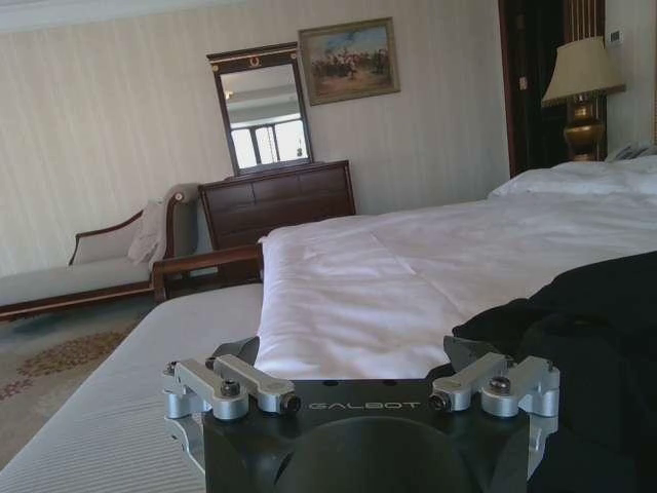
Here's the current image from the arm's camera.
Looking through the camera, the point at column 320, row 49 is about 3.4 m away.
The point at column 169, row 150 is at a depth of 3.4 m.
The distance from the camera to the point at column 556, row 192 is 1.5 m.
